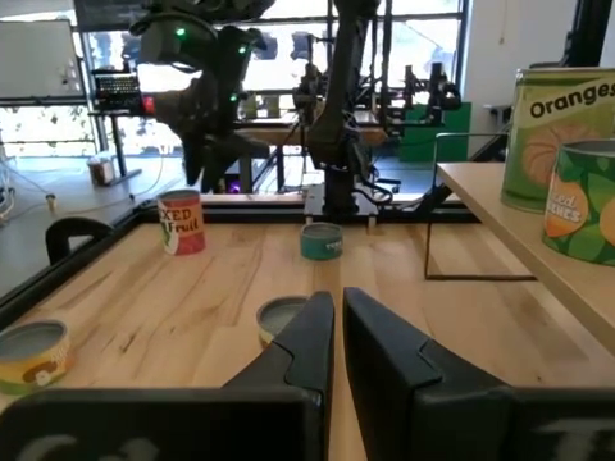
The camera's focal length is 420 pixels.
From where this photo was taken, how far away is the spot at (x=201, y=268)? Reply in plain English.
The camera is 572 mm from the spot at (x=201, y=268).
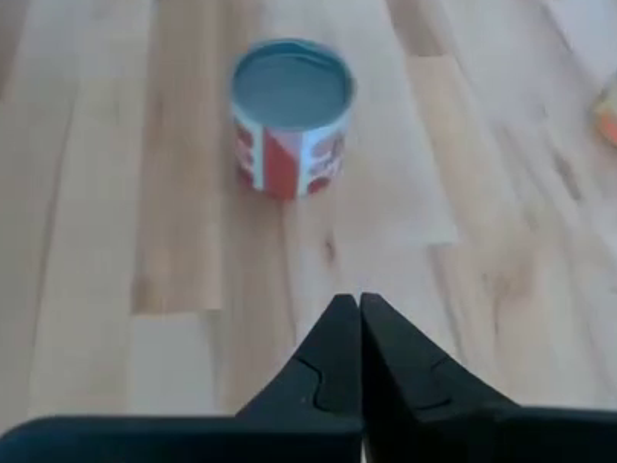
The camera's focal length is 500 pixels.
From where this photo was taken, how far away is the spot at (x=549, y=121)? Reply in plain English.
The camera is 322 mm from the spot at (x=549, y=121).
